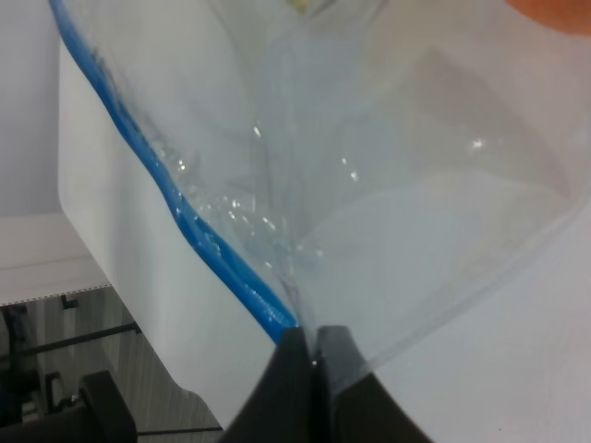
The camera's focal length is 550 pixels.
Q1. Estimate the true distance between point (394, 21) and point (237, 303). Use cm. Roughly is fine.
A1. About 22 centimetres, straight-line.

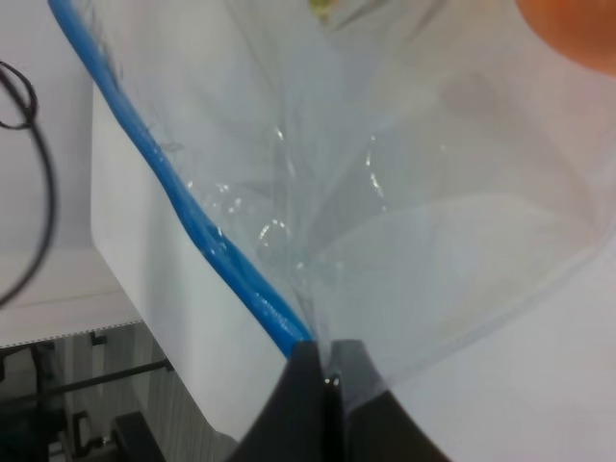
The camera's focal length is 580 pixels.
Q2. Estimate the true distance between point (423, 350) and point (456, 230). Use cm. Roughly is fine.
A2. About 6 centimetres, straight-line.

